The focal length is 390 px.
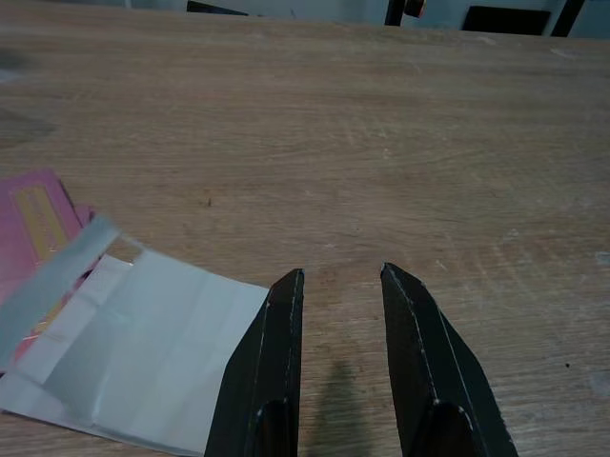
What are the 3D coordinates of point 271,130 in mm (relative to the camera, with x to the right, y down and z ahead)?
(-25, -66, 261)

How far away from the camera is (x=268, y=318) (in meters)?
0.083

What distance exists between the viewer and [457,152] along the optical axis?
26.5 centimetres

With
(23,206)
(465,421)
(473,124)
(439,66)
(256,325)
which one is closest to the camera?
(465,421)

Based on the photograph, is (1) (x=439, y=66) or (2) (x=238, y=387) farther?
(1) (x=439, y=66)

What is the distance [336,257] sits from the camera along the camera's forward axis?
17.7 centimetres

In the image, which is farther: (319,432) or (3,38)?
(3,38)

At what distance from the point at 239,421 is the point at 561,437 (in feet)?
0.391

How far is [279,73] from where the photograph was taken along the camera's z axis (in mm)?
340

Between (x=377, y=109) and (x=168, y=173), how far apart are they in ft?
0.569

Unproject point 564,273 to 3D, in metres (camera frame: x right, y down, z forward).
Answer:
(0.123, 0.022, 0.184)

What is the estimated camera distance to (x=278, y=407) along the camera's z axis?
0.065 meters

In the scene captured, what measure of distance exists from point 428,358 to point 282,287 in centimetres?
3.9

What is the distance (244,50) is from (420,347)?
37.1cm

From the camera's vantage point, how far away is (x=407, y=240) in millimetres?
191

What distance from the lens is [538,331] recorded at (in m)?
0.157

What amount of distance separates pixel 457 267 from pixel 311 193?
0.084 meters

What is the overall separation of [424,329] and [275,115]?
0.755ft

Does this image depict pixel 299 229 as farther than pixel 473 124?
No

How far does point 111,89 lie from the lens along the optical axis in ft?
0.928

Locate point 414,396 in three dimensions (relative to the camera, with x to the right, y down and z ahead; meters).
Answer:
(0.020, 0.032, 0.074)

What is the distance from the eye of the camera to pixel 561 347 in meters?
0.152

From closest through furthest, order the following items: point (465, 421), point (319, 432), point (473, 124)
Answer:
point (465, 421), point (319, 432), point (473, 124)
